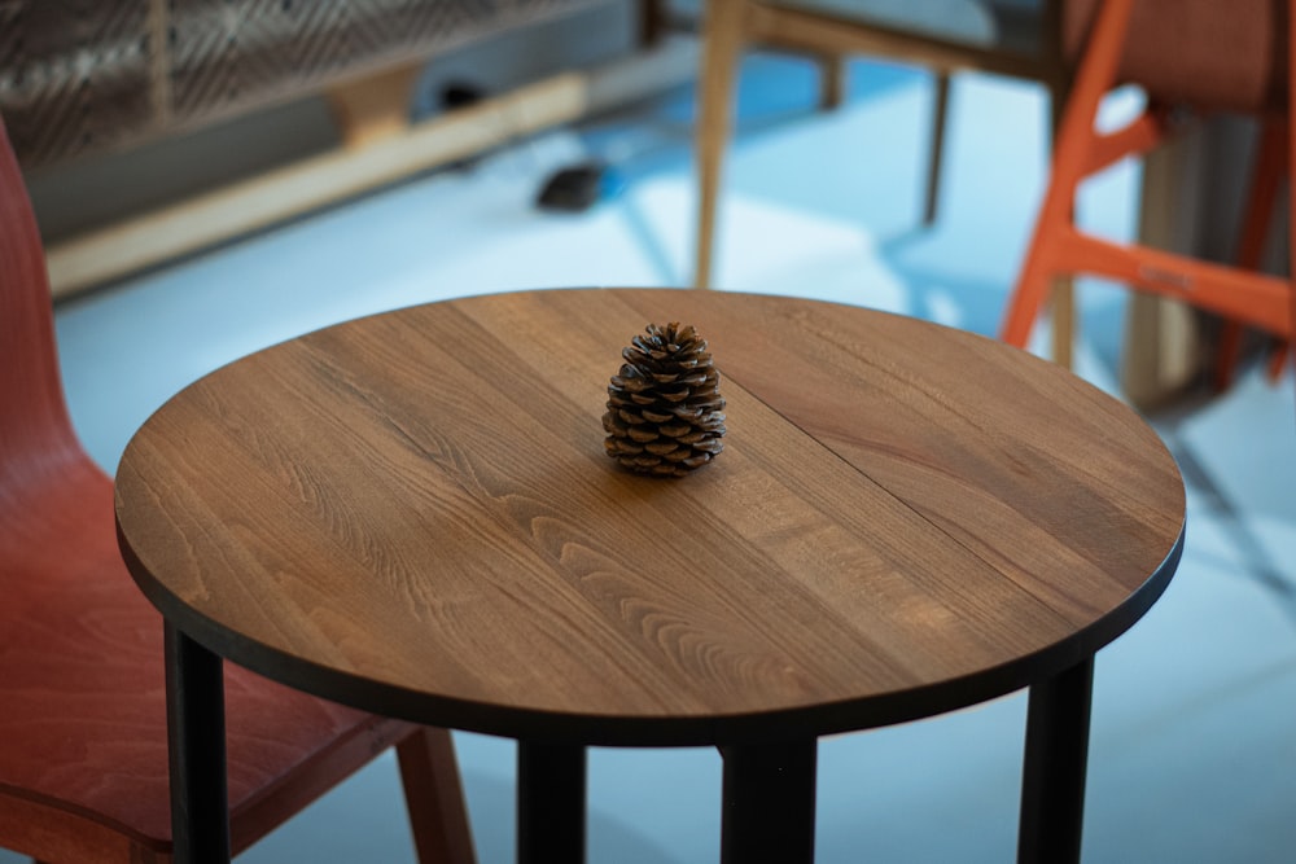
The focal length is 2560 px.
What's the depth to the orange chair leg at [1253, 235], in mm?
2804
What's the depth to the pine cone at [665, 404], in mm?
1741
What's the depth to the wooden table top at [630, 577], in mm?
1675
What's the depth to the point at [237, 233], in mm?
3233
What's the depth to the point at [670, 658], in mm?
1617
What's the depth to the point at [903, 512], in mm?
1721
